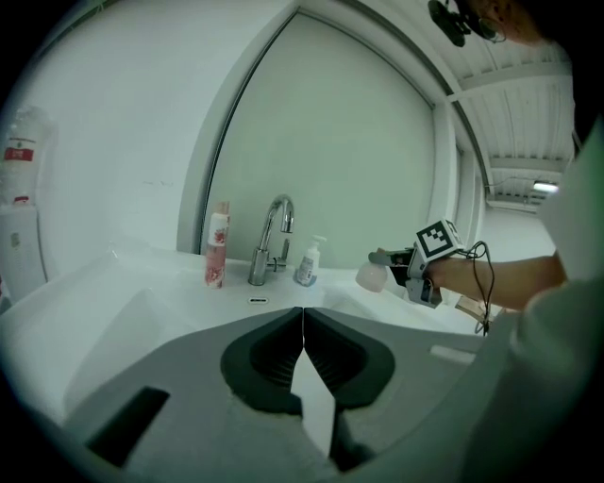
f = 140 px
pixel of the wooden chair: can't see any wooden chair
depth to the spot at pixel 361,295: 50.2 cm
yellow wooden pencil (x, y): not found
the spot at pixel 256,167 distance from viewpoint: 51.9 cm
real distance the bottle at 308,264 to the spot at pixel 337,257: 34.7 cm
